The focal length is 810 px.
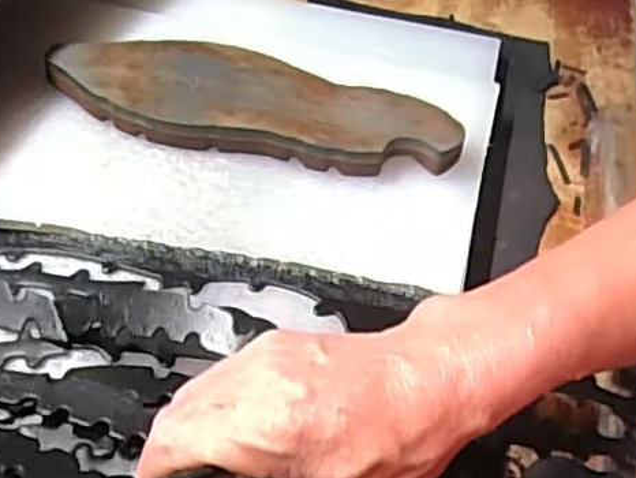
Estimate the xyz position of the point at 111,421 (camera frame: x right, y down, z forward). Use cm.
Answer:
(-9.7, 8.5, 38.0)

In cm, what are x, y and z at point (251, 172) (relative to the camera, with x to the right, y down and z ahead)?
(-4.5, -4.5, 54.5)

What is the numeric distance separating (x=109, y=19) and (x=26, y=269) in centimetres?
31.9

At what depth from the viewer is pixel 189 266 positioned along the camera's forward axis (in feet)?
1.54

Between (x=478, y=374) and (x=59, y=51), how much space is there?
0.40 meters

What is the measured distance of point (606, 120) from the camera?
26.45 inches

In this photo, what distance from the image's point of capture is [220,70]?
1.933ft

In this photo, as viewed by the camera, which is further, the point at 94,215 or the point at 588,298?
the point at 94,215

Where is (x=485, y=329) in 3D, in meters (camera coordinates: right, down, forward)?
(0.070, 0.038, 0.349)

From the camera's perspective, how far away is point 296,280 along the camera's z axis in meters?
0.47

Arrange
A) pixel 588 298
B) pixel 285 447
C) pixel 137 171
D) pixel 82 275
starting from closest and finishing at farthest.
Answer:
pixel 285 447 → pixel 588 298 → pixel 82 275 → pixel 137 171

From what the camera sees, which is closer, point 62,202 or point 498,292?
point 498,292

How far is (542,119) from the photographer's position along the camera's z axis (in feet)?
2.24

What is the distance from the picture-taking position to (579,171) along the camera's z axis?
655 millimetres

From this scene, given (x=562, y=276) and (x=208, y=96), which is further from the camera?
(x=208, y=96)

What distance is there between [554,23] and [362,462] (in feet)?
2.01

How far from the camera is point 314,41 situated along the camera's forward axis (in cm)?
67.5

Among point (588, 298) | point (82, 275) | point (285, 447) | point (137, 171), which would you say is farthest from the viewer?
point (137, 171)

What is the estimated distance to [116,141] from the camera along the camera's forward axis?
1.819ft

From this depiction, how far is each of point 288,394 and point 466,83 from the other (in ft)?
1.34

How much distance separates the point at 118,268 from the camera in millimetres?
464

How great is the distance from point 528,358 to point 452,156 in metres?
0.24

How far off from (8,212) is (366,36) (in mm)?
350
